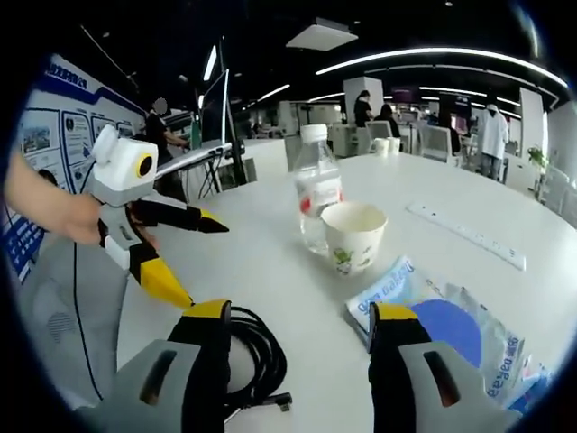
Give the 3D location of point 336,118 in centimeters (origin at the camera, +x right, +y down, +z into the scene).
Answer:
(108.5, -283.6, 473.5)

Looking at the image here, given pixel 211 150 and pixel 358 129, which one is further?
pixel 358 129

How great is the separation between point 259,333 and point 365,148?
3.388 m

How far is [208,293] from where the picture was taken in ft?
0.731

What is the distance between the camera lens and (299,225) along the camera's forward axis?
0.354m

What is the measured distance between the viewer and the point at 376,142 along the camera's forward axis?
80.9 cm

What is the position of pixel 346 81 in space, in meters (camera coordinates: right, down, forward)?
(1.393, -3.961, 4.284)

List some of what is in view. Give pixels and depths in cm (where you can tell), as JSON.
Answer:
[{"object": "long white strip", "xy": [464, 234]}, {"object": "bottle", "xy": [317, 185], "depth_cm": 22.2}, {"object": "packet", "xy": [451, 320]}, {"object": "cable", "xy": [257, 361]}]

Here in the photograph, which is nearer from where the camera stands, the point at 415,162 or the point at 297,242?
the point at 297,242

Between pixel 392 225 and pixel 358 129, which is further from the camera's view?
pixel 358 129

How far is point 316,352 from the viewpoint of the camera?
5.77 inches

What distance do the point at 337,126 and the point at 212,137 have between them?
13.915 ft

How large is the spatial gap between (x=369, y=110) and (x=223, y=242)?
3295 mm

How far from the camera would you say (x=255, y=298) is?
0.704ft

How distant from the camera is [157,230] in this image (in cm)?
41.1

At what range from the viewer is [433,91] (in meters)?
3.285

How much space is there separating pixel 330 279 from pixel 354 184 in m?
0.350

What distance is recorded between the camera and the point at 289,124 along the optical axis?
4.773 m
